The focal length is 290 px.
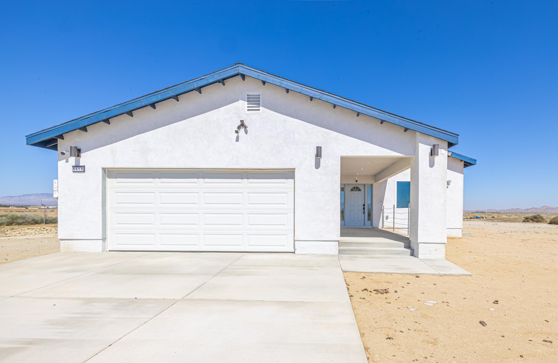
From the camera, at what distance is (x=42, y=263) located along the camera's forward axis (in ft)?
24.6

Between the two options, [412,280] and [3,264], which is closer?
[412,280]

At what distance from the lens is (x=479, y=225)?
24656mm

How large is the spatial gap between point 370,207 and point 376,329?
38.1ft

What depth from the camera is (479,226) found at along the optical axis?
22.6m

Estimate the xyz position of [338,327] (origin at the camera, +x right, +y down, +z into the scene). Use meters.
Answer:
(0.78, 1.91, 3.87)

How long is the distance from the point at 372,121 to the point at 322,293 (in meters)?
5.38

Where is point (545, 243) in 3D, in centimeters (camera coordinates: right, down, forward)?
(1143, 265, 1265)

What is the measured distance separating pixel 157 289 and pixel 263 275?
7.00 feet

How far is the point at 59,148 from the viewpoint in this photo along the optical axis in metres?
8.84

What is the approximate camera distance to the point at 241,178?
29.3ft

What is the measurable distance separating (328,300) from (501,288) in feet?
12.5

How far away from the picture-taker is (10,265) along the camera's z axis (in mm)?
7414

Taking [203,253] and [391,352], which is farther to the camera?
[203,253]

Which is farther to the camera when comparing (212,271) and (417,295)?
(212,271)

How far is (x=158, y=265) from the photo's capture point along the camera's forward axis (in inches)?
287

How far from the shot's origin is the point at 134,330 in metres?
3.73

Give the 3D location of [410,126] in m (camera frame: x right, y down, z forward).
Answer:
(3.65, -1.51, 8.16)

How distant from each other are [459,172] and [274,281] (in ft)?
40.6

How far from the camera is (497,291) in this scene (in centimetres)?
568

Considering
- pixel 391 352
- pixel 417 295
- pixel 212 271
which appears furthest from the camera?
pixel 212 271

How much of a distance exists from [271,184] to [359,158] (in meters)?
2.90

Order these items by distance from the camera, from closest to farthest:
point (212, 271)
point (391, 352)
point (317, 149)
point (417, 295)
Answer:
point (391, 352), point (417, 295), point (212, 271), point (317, 149)
